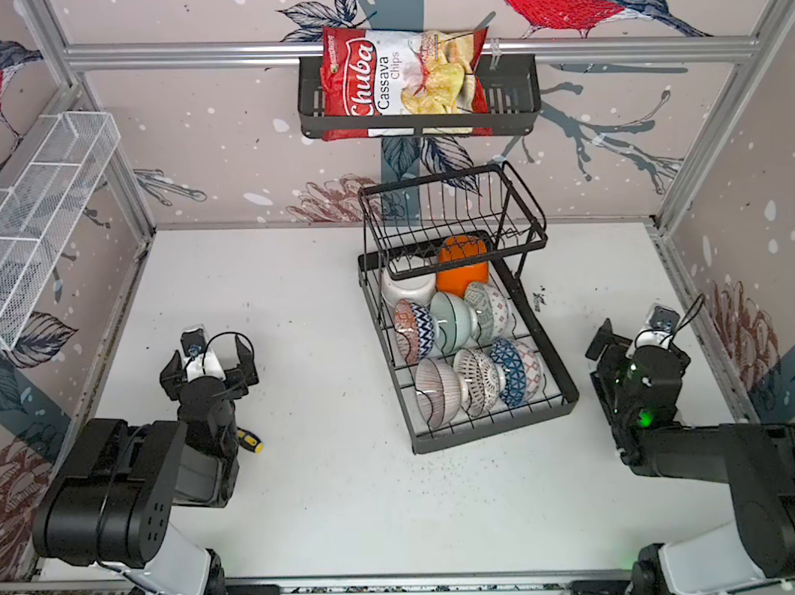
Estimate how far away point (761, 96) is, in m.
0.98
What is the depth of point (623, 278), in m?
1.14
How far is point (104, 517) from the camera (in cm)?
45.0
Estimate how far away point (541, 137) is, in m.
1.11
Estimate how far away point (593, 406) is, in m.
0.95
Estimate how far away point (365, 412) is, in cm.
93.4
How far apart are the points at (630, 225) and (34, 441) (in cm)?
124.1
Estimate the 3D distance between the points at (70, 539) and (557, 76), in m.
0.99
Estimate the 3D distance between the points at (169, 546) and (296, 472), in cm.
35.7
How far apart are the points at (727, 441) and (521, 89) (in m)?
0.66
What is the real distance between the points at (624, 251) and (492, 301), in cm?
44.3
